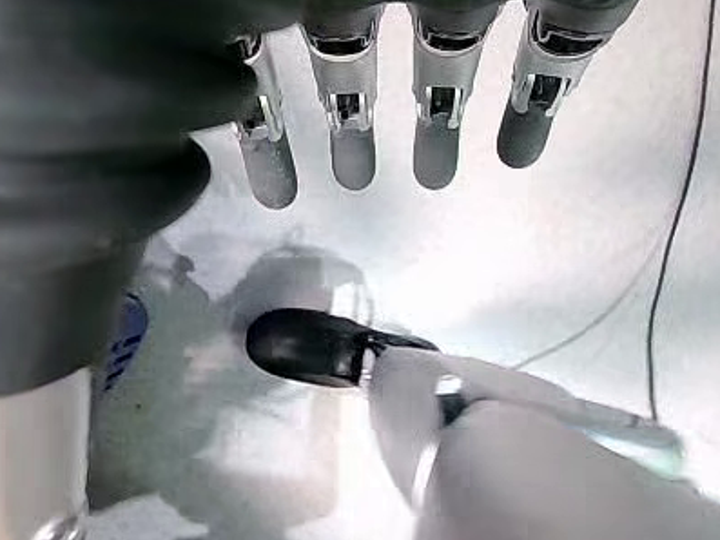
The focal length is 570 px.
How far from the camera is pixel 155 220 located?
0.06 metres

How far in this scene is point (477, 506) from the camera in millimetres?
109

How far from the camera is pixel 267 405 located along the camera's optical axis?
22.93 inches

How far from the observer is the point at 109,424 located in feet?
1.92

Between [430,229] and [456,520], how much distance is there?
48.3cm

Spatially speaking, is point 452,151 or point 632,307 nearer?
point 452,151

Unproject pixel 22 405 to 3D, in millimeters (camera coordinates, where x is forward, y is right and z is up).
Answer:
(60, -35, -14)

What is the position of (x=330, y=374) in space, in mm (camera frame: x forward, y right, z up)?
(517, -26, -95)

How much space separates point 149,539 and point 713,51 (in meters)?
0.76

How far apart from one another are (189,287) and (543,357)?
0.37 metres

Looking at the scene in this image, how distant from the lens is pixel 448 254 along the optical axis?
1.906ft

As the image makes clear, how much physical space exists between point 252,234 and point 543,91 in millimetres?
457

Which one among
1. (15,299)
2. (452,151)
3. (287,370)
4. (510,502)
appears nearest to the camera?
(15,299)

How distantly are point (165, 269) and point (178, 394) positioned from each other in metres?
0.13

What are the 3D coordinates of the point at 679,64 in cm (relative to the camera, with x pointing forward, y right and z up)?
(58.5, 32.3, 20.7)

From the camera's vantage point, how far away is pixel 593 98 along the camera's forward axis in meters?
0.58

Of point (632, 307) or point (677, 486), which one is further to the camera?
point (632, 307)

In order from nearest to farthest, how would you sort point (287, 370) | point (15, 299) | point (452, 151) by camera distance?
point (15, 299), point (452, 151), point (287, 370)

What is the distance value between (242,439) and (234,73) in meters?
0.57

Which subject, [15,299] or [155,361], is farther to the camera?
[155,361]

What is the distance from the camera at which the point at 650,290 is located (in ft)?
1.91

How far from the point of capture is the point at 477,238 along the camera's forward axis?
581 millimetres

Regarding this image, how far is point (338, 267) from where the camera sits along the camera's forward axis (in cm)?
58.3
